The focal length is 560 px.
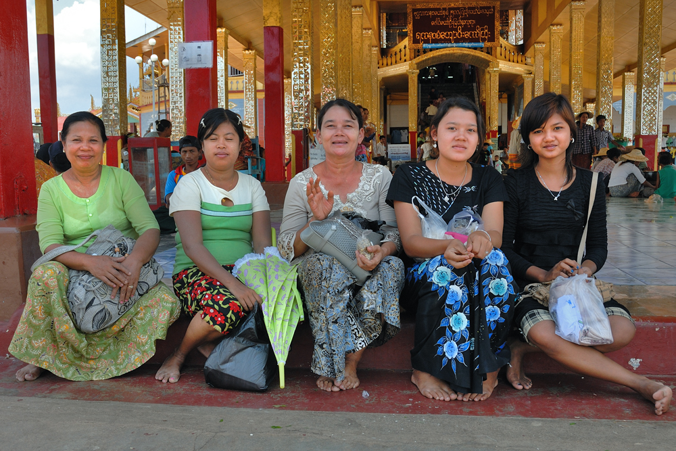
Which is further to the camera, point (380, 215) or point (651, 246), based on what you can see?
point (651, 246)

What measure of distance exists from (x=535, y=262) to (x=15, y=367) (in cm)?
246

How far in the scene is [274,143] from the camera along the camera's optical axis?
29.3 ft

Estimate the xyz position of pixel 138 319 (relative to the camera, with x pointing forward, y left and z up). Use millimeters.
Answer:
(2494, 889, -419)

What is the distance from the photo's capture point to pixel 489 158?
1248cm

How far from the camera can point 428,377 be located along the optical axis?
90.0 inches

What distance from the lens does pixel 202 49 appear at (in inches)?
186

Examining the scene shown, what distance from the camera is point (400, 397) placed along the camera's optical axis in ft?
7.43

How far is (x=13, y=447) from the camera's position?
1811mm

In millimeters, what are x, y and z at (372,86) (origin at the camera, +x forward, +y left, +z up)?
(17422, -1086, 4342)

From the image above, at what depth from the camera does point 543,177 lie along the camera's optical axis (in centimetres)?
258

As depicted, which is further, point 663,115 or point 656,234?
point 663,115

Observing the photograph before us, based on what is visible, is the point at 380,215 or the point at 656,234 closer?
the point at 380,215

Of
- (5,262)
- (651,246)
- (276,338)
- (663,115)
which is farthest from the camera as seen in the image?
(663,115)

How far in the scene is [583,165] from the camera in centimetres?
1068

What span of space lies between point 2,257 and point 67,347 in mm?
668

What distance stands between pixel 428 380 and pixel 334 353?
0.40 m

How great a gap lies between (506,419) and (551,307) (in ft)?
1.60

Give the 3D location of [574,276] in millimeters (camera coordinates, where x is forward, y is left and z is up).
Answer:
(2180, -922, -200)

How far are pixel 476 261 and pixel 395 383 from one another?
2.15 ft

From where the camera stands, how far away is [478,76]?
836 inches

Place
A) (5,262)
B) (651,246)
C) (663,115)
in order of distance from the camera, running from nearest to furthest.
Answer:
1. (5,262)
2. (651,246)
3. (663,115)

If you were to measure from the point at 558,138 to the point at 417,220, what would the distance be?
0.72m
